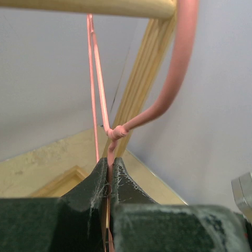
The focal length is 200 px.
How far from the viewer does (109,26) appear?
0.657 metres

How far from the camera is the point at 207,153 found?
69.2 cm

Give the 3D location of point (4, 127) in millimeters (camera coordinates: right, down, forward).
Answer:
(-360, 4, 598)

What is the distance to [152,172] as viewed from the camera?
819mm

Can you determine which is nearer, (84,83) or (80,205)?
(80,205)

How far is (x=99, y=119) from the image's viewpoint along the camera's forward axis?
3.088 ft

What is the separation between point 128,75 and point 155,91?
5.56 inches

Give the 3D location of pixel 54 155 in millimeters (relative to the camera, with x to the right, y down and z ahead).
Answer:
(-261, 106, 740)

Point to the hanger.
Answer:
(182, 68)

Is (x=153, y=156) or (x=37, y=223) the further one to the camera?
(x=153, y=156)

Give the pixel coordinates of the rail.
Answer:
(58, 7)

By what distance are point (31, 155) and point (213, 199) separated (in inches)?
26.04

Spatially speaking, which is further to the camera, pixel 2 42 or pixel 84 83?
pixel 84 83

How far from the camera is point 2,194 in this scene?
1.888ft

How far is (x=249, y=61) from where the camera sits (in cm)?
54.1

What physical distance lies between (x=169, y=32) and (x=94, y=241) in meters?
0.331

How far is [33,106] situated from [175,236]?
0.672 metres

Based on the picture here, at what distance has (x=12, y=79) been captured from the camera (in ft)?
1.738

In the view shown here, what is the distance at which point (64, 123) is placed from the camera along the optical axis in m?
0.778
